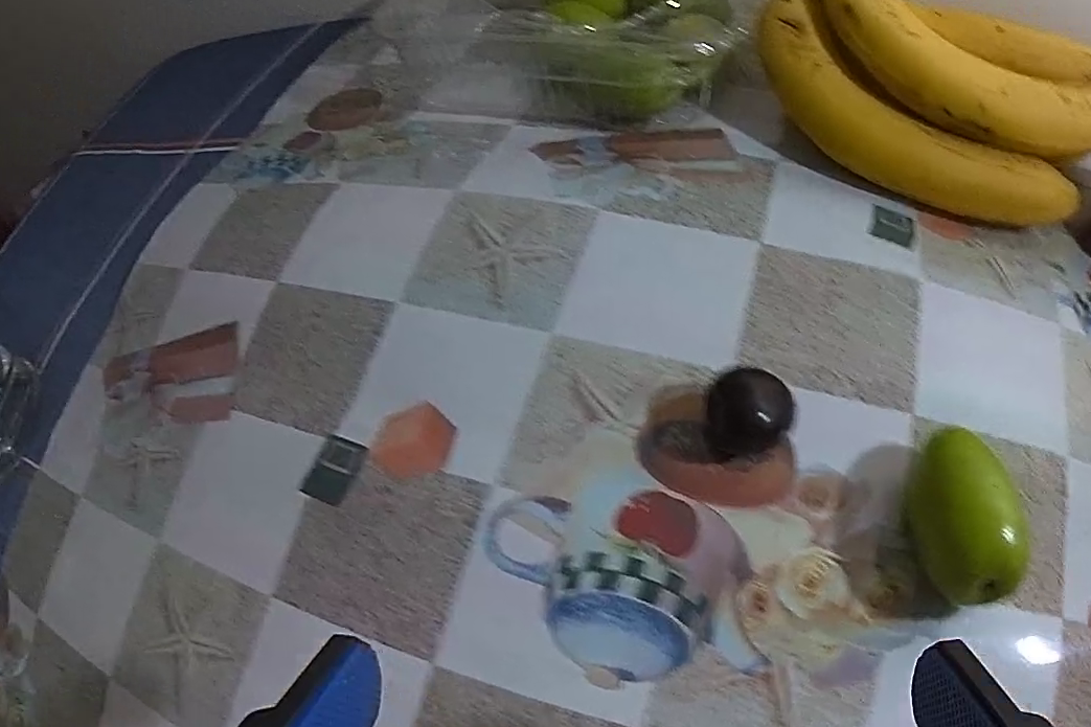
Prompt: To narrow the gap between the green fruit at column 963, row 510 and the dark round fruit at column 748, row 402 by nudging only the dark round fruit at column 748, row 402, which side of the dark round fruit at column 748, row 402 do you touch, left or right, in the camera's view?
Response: Left.

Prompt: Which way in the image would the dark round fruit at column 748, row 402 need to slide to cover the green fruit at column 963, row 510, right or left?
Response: Right.

